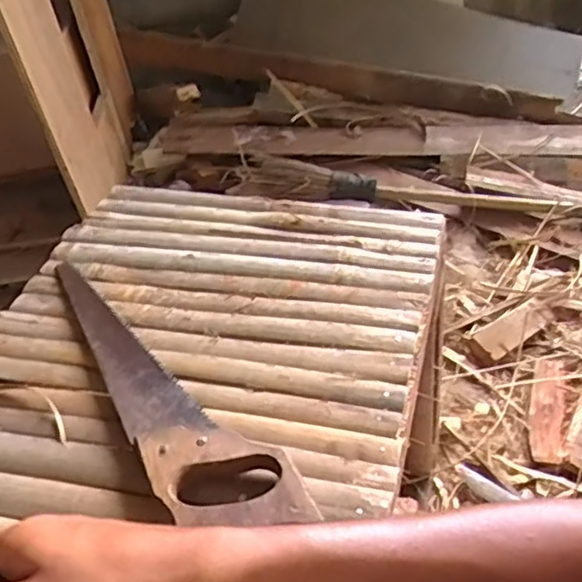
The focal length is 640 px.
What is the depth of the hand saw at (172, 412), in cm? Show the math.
Opposite edges: (60, 286), (322, 517)
True size: about 29.0 cm
Size in the image = sqrt((322 - 60)^2 + (517 - 286)^2) = 349 px
Depth = focal length * true size / size in the image = 640 * 29.0 / 349 = 53.2 cm
